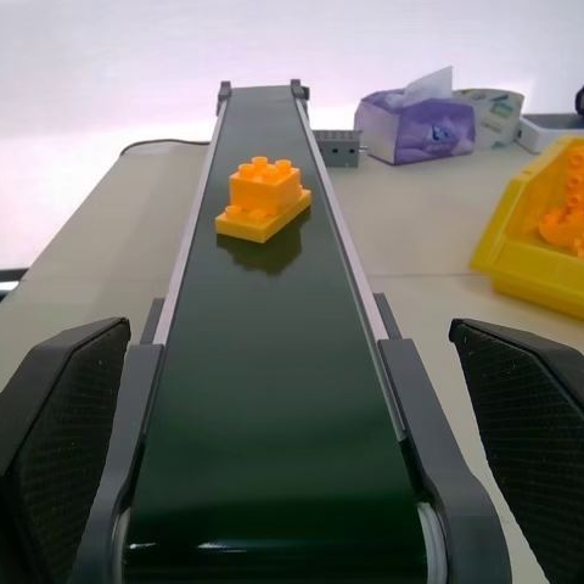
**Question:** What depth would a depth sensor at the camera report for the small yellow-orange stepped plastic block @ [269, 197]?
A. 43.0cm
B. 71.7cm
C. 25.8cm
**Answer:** C.

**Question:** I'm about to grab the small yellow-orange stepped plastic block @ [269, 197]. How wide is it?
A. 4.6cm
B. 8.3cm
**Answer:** A.

